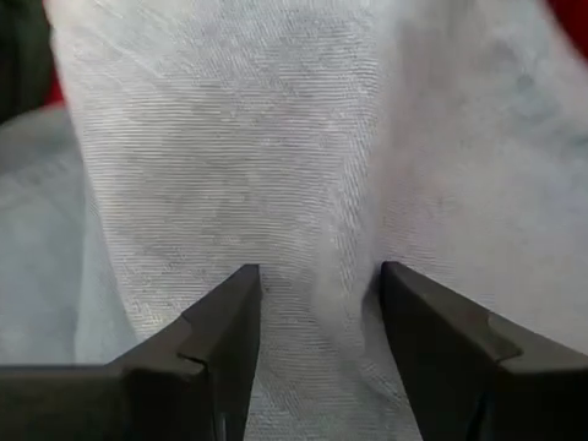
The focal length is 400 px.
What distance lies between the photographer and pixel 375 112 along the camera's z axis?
4.39 inches

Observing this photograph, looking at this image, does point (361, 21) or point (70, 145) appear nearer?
point (361, 21)

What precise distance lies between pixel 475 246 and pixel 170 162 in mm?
100

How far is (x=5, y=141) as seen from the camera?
0.225 metres

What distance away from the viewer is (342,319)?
107mm

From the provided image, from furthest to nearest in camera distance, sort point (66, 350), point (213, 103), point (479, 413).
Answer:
point (66, 350)
point (213, 103)
point (479, 413)

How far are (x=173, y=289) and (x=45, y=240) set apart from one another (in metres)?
0.124

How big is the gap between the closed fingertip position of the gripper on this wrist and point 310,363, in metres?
0.021

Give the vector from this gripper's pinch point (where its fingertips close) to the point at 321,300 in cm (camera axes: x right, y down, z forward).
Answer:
(0.0, 0.3, -0.2)

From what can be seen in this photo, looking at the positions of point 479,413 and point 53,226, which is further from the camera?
point 53,226

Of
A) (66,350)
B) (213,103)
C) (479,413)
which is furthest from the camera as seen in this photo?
(66,350)

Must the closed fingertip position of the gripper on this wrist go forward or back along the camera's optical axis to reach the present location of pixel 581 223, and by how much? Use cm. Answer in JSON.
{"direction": "forward", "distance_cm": 3.7}

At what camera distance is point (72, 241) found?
7.77 inches

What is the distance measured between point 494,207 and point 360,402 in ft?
0.260

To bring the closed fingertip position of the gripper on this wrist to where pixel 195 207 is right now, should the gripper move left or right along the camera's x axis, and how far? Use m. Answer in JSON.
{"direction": "left", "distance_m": 0.035}

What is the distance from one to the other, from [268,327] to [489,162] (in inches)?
3.78

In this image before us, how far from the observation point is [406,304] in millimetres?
87

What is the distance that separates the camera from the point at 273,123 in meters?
0.111

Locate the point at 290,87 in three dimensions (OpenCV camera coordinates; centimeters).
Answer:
(-0.1, -3.7, 11.1)

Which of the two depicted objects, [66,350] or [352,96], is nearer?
[352,96]

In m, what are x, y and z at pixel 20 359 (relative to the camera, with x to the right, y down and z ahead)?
(-0.126, 0.064, 0.176)

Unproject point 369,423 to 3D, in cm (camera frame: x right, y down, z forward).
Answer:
(2.1, 5.7, 11.1)

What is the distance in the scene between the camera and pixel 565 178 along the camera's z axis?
0.486ft

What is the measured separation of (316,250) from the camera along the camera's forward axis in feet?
0.357

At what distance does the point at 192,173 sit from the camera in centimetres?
11.1

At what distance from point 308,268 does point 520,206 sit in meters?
0.084
